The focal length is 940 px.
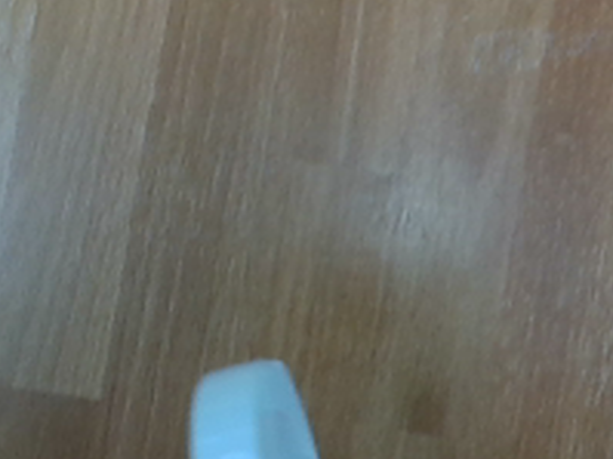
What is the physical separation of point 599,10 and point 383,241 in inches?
2.67

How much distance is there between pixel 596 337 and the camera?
0.20 metres

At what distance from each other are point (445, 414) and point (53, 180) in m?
0.10

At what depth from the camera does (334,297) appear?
0.20 m

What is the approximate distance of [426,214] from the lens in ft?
0.67

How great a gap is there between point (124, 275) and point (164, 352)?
0.02m

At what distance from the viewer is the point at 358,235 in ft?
0.66

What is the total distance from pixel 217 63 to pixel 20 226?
0.179 ft

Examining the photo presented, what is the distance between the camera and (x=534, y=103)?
20.5 cm

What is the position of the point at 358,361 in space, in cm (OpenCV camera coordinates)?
(1.1, 2.8, 20.1)

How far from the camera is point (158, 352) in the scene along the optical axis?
20.0cm

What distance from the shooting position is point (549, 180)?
204 millimetres

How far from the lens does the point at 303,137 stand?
0.20 m

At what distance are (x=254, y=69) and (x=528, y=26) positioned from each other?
60 millimetres

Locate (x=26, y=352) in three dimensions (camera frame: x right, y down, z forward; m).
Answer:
(-0.060, 0.026, 0.199)

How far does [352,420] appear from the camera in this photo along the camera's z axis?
0.20 metres

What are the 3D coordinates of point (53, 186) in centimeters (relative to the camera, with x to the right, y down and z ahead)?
(-5.4, -0.9, 20.1)

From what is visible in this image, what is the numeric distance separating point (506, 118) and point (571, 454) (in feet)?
0.24
